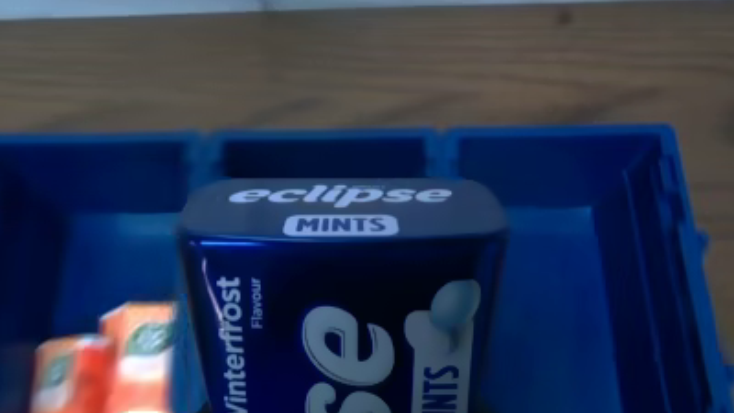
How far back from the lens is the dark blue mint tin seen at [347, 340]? 64 millimeters
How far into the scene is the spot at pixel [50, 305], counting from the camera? 289 millimeters
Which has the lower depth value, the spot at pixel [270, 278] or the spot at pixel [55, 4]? the spot at pixel [270, 278]
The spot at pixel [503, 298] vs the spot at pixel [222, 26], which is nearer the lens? the spot at pixel [503, 298]
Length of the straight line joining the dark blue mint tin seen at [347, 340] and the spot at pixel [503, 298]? 255 millimeters
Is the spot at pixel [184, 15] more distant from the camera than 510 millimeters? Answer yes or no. no
